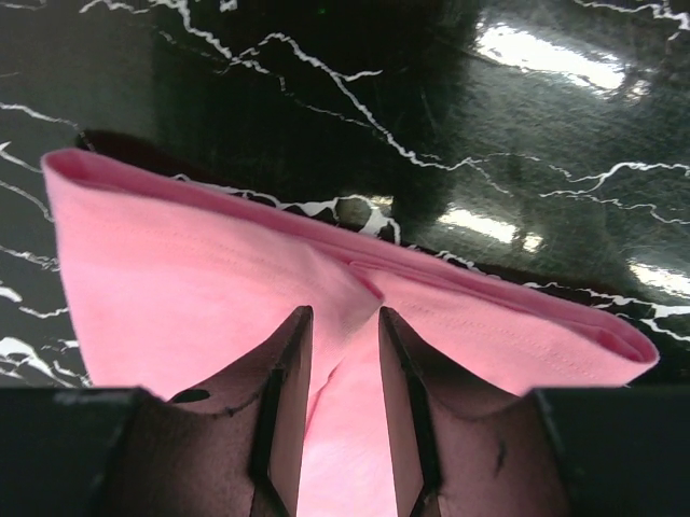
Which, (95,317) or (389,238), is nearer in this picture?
(389,238)

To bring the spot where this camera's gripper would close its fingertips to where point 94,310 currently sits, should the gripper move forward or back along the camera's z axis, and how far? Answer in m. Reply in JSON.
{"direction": "forward", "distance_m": 0.027}

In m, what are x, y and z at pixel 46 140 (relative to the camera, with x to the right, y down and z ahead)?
(-0.104, -0.042, 0.144)

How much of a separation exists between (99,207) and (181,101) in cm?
4.5

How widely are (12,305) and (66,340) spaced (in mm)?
29

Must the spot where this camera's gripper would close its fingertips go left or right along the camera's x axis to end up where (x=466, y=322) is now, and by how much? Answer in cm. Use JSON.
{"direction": "right", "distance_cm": 4.7}

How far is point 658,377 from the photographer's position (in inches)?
7.18

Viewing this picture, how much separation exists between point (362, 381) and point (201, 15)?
155 millimetres

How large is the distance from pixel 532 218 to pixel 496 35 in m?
0.060

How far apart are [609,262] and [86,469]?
0.163m

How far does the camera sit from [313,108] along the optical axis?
0.127 m

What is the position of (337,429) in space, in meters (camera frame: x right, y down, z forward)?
(-0.006, 0.089, 0.226)

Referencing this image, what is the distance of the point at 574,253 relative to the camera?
148 millimetres

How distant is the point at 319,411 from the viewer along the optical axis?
216 mm

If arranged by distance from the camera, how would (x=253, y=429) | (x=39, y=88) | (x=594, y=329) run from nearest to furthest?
1. (x=253, y=429)
2. (x=39, y=88)
3. (x=594, y=329)

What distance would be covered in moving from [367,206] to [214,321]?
86 millimetres

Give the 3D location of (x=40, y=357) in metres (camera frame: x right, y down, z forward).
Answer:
(-0.168, 0.051, 0.228)

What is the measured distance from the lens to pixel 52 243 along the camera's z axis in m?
0.174

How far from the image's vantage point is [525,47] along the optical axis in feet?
0.362

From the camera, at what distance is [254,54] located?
11.9 cm

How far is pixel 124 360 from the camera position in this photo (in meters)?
0.199

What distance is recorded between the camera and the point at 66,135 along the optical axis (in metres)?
0.142

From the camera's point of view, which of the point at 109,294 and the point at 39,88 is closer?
the point at 39,88

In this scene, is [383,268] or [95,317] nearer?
[383,268]

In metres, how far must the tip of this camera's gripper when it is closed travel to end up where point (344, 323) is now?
0.017

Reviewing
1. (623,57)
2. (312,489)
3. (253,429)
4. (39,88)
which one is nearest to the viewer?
(253,429)

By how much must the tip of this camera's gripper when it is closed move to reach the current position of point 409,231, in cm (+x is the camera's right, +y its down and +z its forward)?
(2.3, -3.1, 0.1)
